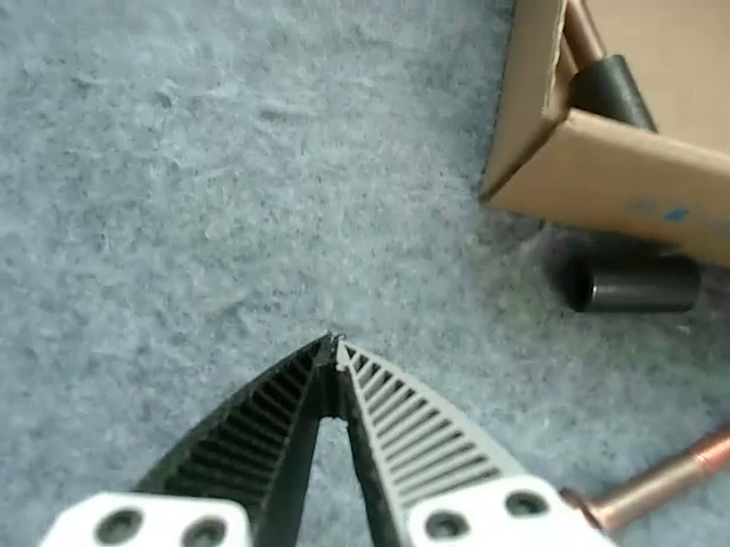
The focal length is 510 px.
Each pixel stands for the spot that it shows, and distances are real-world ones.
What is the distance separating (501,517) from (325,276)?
3.84 inches

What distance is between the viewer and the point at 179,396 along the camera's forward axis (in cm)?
14.7

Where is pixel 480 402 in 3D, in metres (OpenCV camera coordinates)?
(0.035, 0.038, 0.153)

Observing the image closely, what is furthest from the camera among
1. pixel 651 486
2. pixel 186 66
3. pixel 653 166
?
pixel 186 66

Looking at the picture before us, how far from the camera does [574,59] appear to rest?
17.5cm

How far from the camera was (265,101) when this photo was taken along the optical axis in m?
0.171

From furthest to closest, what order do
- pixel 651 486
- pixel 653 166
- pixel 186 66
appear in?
pixel 186 66 → pixel 651 486 → pixel 653 166

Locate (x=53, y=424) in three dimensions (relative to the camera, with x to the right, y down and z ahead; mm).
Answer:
(-86, 42, 143)

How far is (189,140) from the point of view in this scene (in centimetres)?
16.6

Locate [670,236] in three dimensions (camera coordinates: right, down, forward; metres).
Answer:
(0.092, -0.011, 0.156)

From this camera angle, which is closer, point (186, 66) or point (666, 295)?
point (666, 295)

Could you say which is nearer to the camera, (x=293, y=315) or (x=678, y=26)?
(x=293, y=315)

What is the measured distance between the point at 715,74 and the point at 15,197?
23.8 centimetres

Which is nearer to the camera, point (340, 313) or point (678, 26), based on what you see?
point (340, 313)

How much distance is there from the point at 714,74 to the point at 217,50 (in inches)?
6.87

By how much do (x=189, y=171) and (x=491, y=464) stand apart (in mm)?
126

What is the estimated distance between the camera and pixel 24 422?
143mm

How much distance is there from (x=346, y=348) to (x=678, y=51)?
0.537 feet

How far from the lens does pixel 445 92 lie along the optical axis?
176 mm

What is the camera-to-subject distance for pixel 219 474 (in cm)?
8.5

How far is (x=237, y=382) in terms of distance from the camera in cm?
14.9

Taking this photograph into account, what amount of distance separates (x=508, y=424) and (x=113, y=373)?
4.54 inches

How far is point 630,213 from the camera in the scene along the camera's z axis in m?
0.147
